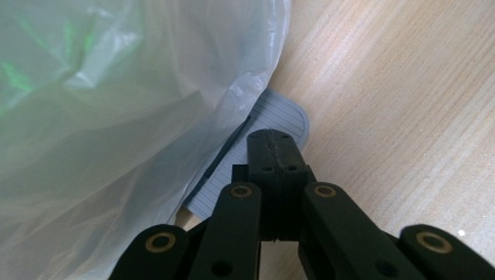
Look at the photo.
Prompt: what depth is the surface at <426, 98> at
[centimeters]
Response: Looks like 11.1 centimeters.

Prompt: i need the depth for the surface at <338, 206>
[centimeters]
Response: Estimated at 6.1 centimeters.

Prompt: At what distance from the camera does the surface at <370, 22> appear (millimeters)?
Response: Looks like 131 millimeters.

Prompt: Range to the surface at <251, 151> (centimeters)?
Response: 8.7 centimeters or so.

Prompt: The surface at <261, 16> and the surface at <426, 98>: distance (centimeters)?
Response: Estimated: 8.1 centimeters.

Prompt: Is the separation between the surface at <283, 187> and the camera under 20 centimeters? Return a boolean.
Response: true

